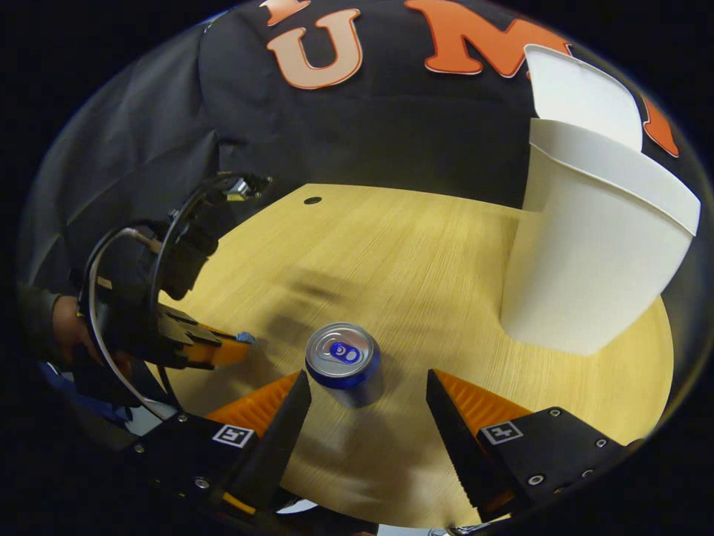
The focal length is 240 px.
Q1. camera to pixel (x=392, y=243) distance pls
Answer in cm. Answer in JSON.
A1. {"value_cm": 42.5}

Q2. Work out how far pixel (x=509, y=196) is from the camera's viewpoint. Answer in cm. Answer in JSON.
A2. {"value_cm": 45.7}

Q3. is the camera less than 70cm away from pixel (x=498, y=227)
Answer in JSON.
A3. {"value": true}

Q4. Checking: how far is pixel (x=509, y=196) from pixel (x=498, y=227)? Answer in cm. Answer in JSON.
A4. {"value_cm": 12.2}

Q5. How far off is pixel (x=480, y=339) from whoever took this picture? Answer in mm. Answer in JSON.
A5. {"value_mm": 251}

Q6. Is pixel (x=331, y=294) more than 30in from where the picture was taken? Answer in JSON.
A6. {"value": false}

